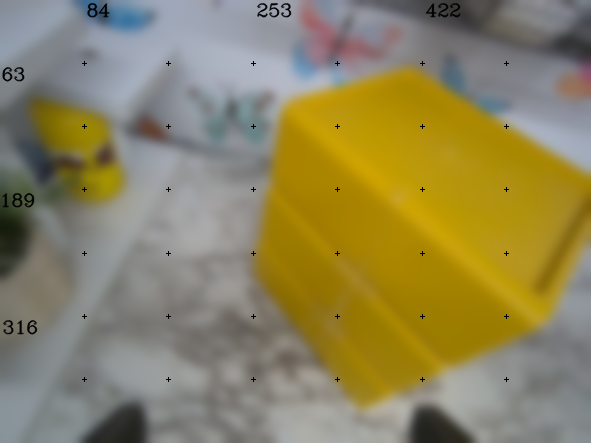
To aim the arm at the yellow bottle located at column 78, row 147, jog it twenty-three centimetres to the left and five centimetres up.
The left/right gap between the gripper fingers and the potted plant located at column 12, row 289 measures twenty-three centimetres to the left.
